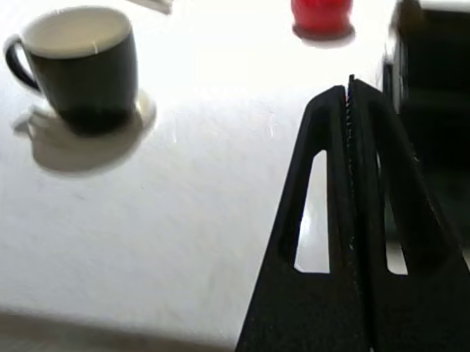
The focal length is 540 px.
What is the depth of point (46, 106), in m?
0.534
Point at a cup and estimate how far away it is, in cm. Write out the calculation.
Location: (89, 61)
Edge pixels: (45, 14), (134, 111)
Apparent span = √((134 − 45)² + (111 − 14)²) = 132 px
Real span ≈ 11.5 cm
Depth = focal length × real span / apparent span = 540 × 11.5 / 132 = 47.0 cm
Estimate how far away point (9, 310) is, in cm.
35.6
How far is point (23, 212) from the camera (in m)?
0.425
